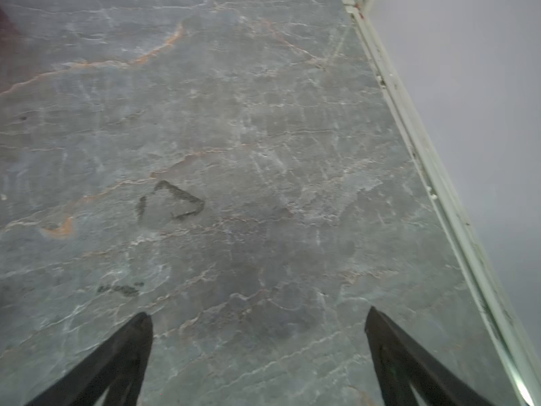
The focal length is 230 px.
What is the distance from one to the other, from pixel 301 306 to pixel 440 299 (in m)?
0.115

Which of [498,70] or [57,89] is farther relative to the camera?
[498,70]

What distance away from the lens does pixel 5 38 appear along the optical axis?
19.5 centimetres

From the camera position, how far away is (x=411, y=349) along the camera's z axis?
0.074 meters

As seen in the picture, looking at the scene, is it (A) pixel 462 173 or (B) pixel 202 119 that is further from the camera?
(A) pixel 462 173

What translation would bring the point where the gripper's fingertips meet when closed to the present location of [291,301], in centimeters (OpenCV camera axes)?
(2.0, 1.9, 7.2)

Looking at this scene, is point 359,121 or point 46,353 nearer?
point 46,353

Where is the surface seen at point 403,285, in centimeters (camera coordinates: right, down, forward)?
(10.5, 6.1, 18.9)

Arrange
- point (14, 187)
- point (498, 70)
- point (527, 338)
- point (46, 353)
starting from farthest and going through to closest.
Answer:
1. point (527, 338)
2. point (498, 70)
3. point (14, 187)
4. point (46, 353)

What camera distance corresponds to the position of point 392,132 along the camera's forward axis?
24.4 centimetres

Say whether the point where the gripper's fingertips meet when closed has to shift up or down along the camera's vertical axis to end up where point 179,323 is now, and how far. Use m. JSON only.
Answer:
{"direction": "down", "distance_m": 0.027}

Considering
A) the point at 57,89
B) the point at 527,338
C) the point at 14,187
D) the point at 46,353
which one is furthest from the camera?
the point at 527,338

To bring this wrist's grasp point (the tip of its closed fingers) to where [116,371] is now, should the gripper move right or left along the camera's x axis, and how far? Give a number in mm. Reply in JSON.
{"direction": "left", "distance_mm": 46}

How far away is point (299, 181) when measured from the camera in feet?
0.665

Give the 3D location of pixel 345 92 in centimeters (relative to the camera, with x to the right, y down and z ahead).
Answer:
(8.2, -11.4, 25.1)

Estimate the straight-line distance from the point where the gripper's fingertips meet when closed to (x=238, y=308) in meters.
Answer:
0.070

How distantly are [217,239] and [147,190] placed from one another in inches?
2.63

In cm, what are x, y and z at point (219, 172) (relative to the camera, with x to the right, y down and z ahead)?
(-4.3, -2.5, 19.1)

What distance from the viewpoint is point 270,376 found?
151mm

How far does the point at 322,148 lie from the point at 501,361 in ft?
0.679

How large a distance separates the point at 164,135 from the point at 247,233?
10.8 centimetres

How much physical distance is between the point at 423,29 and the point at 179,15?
28.4cm

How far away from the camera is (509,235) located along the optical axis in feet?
0.795

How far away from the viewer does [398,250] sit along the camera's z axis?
7.81 inches

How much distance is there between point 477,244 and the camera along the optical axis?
0.887ft

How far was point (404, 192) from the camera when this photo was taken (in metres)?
0.220

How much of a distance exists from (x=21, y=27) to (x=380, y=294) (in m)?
0.394
